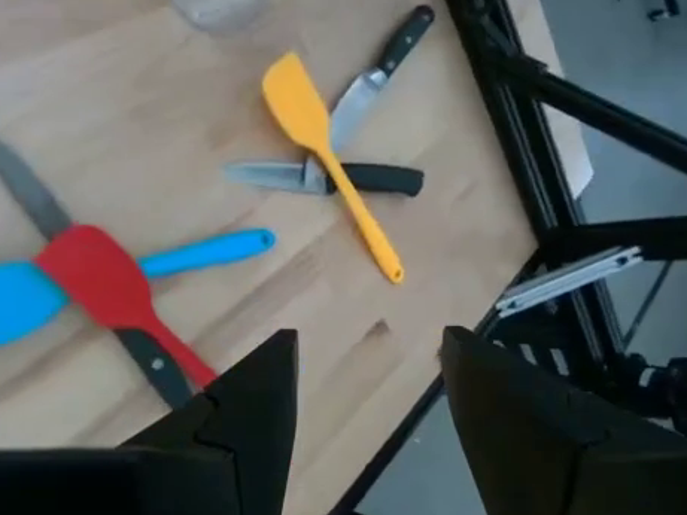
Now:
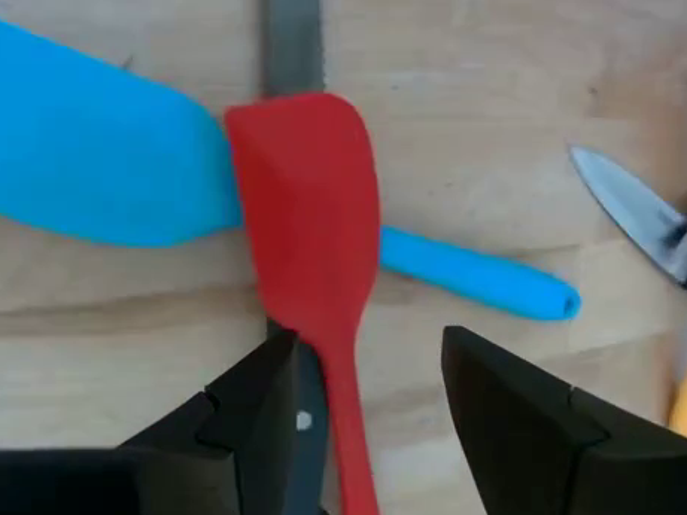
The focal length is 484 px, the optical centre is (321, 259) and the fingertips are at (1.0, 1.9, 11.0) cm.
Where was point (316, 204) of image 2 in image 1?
[95, 271]
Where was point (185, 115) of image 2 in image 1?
[17, 270]
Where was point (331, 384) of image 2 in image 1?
[160, 341]
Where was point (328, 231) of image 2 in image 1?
[108, 278]
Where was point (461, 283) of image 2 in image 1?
[201, 260]
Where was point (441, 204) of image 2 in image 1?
[167, 232]
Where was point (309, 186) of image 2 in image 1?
[87, 266]
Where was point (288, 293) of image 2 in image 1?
[109, 313]
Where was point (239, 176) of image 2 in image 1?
[54, 279]
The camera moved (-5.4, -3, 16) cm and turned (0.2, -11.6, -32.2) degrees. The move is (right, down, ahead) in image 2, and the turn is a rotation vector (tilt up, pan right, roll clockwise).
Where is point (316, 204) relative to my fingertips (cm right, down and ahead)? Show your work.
In image 1: (95, 271)
Lens distortion: small
Without the rotation = (95, 271) rotated by (-0.2, 11.6, 32.2) degrees = (226, 183)
Parallax in x = 226 − 316 = -90 px
Pixels from centre = 226 − 321 = -95 px
Depth = (focal length × move right − pixels from centre × move ahead) / parallax = (484 × (-5.4) − (-95) × 16) / (-90) = (-2613.6 − (-1520)) / (-90) = -1093.6 / (-90) = 12.2 cm
Right of the camera = (x − centre x) × depth / focal length = (316 − 321) × 12.2 / 484 = -0.1 cm
Down from the camera = (y − centre y) × depth / focal length = (204 − 259) × 12.2 / 484 = -1.4 cm
From the fingertips = (right, down, depth) − fingertips = (-0.1, -1.4, 12.2) − (1.0, 1.9, 11.0) = (-1.1, -3.3, 1.2) cm
Between the fingers? no
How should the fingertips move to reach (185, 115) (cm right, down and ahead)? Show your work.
In image 1: (17, 270)
Lens distortion: small
Without the rotation = (17, 270) rotated by (-0.2, 11.6, 32.2) degrees = (171, 147)
Parallax in y = 147 − 115 = 32 px
Pixels from centre = 147 − 259 = -112 px
Depth = (focal length × move down − pixels from centre × move ahead) / parallax = (484 × (-3) − (-112) × 16) / 32 = (-1452 − (-1792)) / 32 = 340 / 32 = 10.6 cm
Right of the camera = (x − centre x) × depth / focal length = (185 − 321) × 10.6 / 484 = -3.0 cm
Down from the camera = (y − centre y) × depth / focal length = (115 − 259) × 10.6 / 484 = -3.2 cm
From the fingertips = (right, down, depth) − fingertips = (-3.0, -3.2, 10.6) − (1.0, 1.9, 11.0) = (-4.0, -5.1, -0.4) cm
Between the fingers? no
